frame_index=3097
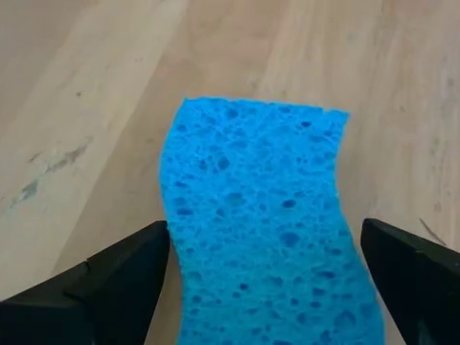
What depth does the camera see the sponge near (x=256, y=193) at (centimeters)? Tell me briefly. Roughly 10.3 cm from the viewpoint.
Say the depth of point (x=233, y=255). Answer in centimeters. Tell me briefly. About 9.6 cm.
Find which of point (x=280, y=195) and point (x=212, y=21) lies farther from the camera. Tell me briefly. Point (x=212, y=21), by depth.
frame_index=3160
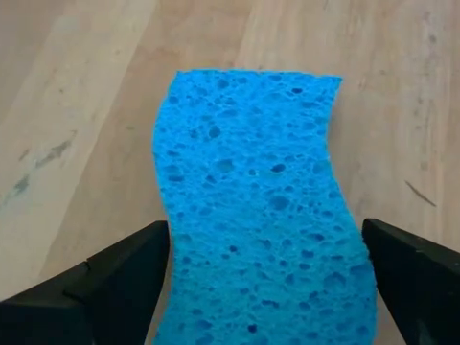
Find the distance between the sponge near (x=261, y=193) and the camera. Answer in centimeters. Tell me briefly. I'd estimate 10.3 cm.
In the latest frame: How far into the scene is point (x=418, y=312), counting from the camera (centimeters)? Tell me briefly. That's 7.7 cm.
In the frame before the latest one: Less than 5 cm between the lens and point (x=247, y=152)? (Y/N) N.
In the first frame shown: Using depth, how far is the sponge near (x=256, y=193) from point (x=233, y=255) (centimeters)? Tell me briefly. Somewhere around 2.2 cm.
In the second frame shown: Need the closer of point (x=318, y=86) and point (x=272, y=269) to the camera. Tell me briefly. Should be point (x=272, y=269).
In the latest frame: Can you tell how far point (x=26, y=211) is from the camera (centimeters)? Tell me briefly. Roughly 12.4 cm.
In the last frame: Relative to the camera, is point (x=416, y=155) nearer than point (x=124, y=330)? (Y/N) N.
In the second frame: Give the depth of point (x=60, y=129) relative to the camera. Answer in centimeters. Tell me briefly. It's 13.5 cm away.
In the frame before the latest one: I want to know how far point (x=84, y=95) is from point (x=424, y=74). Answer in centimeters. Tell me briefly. Roughly 15.8 cm.
